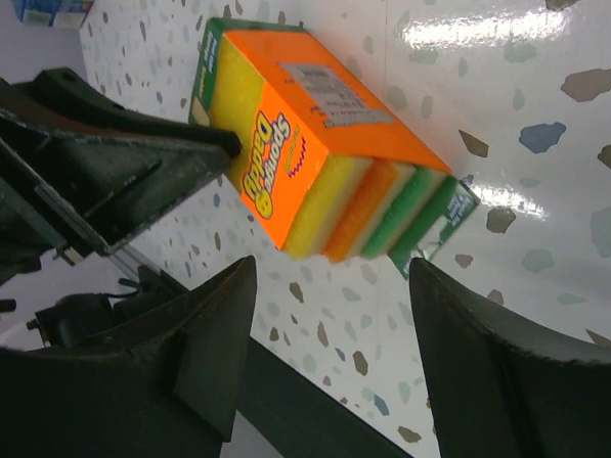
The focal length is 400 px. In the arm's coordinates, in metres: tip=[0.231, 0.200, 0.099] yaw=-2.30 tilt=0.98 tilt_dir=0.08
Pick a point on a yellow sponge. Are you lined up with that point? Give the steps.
Yellow sponge: at (335, 186)
Where the gripper would land if lowered straight down: (458, 223)
Offset right in the picture ≈ -0.026 m
Offset up in the picture ≈ 0.023 m
Picture right, in the arm's axes = (cos(yaw), sin(yaw)) = (cos(-2.30), sin(-2.30)) = (-0.666, -0.746)
Picture up, in the arm's axes = (-sin(yaw), cos(yaw)) = (0.746, -0.666)
Move = offset right × picture right + offset up × picture up = -0.026 × (-0.666, -0.746) + 0.023 × (0.746, -0.666) = (0.034, 0.004) m
Target = tip + move = (0.231, 0.200) + (0.034, 0.004) = (0.265, 0.204) m
Length of the move = √(0.034² + 0.004²) = 0.034 m
Lined up (within 0.02 m)? 0.034 ≥ 0.02, so no
